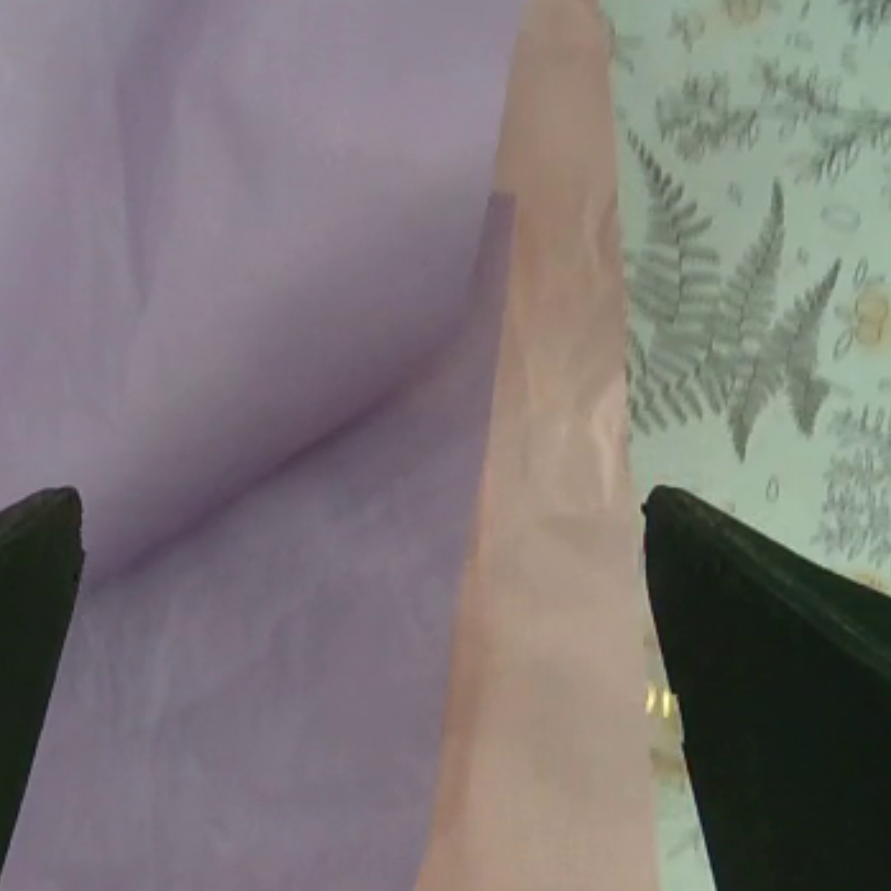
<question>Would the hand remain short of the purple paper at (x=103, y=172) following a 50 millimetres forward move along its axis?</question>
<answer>yep</answer>
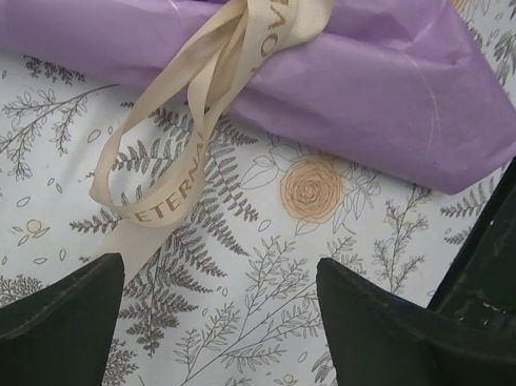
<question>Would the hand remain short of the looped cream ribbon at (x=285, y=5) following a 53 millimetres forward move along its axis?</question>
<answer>yep</answer>
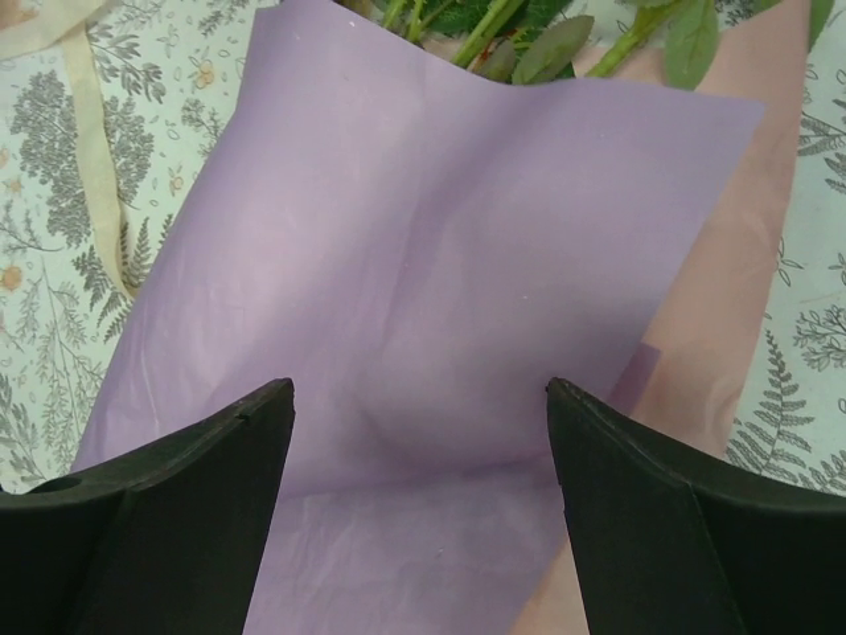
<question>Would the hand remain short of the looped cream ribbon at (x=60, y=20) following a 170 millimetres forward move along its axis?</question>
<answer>yep</answer>
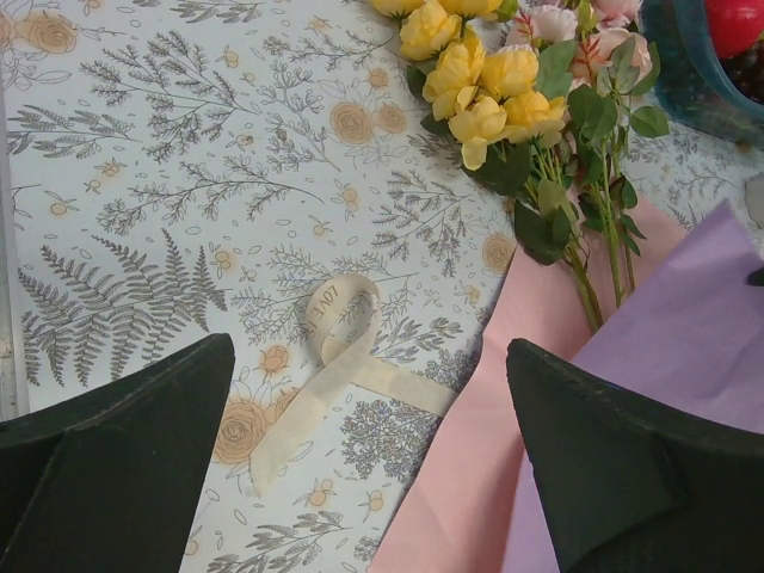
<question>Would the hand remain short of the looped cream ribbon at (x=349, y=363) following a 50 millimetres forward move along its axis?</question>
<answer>yep</answer>
